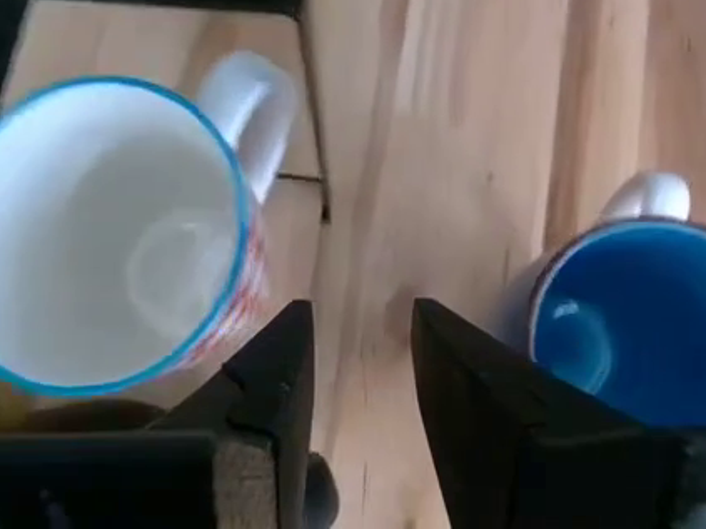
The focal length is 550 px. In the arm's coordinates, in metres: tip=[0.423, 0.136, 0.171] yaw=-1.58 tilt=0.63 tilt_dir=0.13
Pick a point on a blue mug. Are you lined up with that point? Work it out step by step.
Blue mug: at (651, 312)
Going straight down, the gripper lands at: (368, 354)
Offset right in the picture ≈ 0.119 m
Offset up in the picture ≈ 0.015 m
Picture right, in the arm's axes = (cos(yaw), sin(yaw)) = (cos(-1.58), sin(-1.58)) = (-0.009, -1.000)
Picture up, in the arm's axes = (-sin(yaw), cos(yaw)) = (1.000, -0.009)
Move = offset right * picture right + offset up * picture up = 0.119 * (-0.009, -1.000) + 0.015 * (1.000, -0.009) = (0.014, -0.119) m
Target = tip + move = (0.423, 0.136) + (0.014, -0.119) = (0.437, 0.017) m
Length of the move = sqrt(0.014^2 + (-0.119)^2) = 0.120 m
Lined up (within 0.02 m)? 0.120 >= 0.02, so no
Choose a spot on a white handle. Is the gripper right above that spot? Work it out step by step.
White handle: at (247, 97)
Going straight down, the gripper lands at: (368, 354)
Offset right in the picture ≈ -0.034 m
Offset up in the picture ≈ 0.067 m
Picture right, in the arm's axes = (cos(yaw), sin(yaw)) = (cos(-1.58), sin(-1.58)) = (-0.009, -1.000)
Picture up, in the arm's axes = (-sin(yaw), cos(yaw)) = (1.000, -0.009)
Move = offset right * picture right + offset up * picture up = -0.034 * (-0.009, -1.000) + 0.067 * (1.000, -0.009) = (0.067, 0.033) m
Target = tip + move = (0.423, 0.136) + (0.067, 0.033) = (0.490, 0.169) m
Length of the move = sqrt(0.067^2 + 0.033^2) = 0.075 m
Lined up (within 0.02 m)? 0.075 >= 0.02, so no
